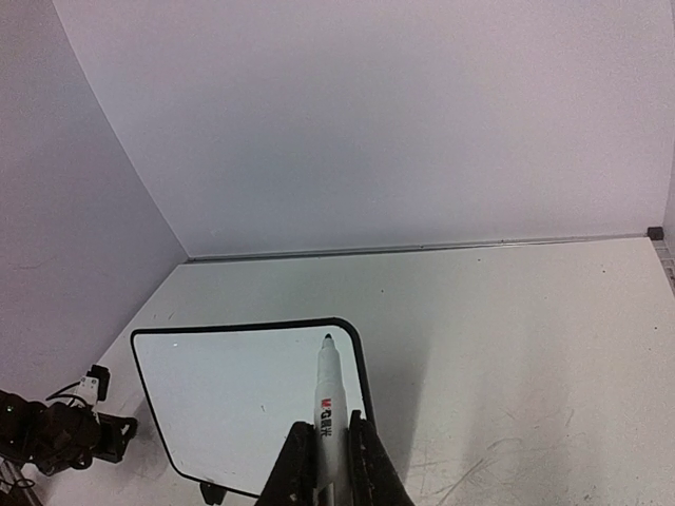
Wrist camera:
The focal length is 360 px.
**Question:** Depth of the surface at [504, 385] from the viewer? Say it as you would aloud.
**Answer:** thirty-eight centimetres

**Question:** The marker @ [327, 380] and the surface at [360, 157]: which is further from the camera?
**Answer:** the surface at [360, 157]

**Question:** Work out whether the surface at [629, 365] or the surface at [590, 270] is the more distant one.
**Answer:** the surface at [590, 270]

**Question:** What's the range from the camera to the surface at [264, 375]? Say it as you would aloud.
**Answer:** thirty-two centimetres

